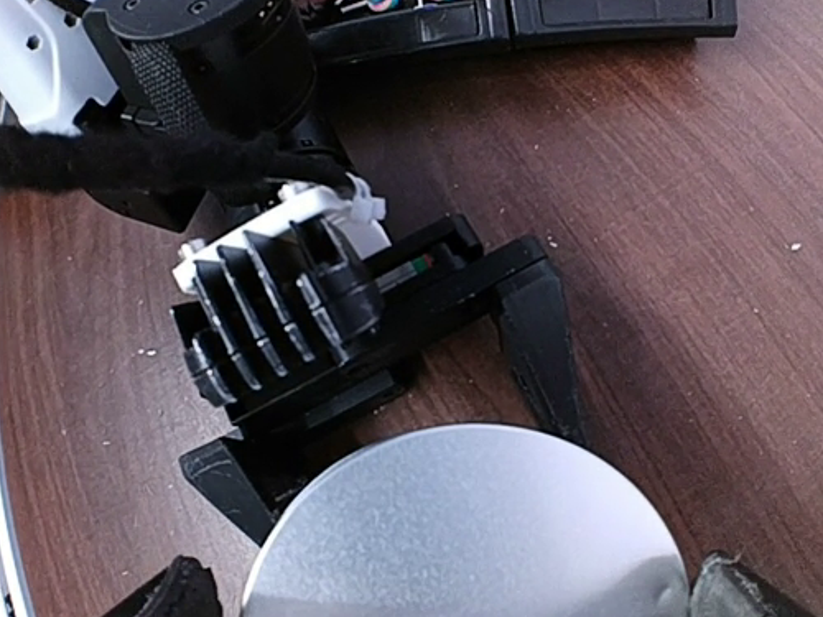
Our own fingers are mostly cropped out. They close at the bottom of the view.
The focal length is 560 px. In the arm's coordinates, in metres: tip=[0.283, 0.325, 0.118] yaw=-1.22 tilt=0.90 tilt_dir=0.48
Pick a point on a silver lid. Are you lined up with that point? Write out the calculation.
Silver lid: pixel (461, 560)
Spot straight below the gripper: (451, 596)
Offset right in the picture ≈ 0.003 m
Offset up in the picture ≈ 0.006 m
Picture right, in the arm's axes = (cos(yaw), sin(yaw)) = (cos(-1.22), sin(-1.22)) = (0.344, -0.939)
Picture up, in the arm's axes = (-sin(yaw), cos(yaw)) = (0.939, 0.344)
Move = offset right × picture right + offset up × picture up = 0.003 × (0.344, -0.939) + 0.006 × (0.939, 0.344) = (0.007, -0.001) m
New position = tip + move = (0.283, 0.325) + (0.007, -0.001) = (0.290, 0.324) m
Length of the move = √(0.007² + (-0.001)²) = 0.007 m
Lined up (within 0.02 m)? 0.007 < 0.02, so yes
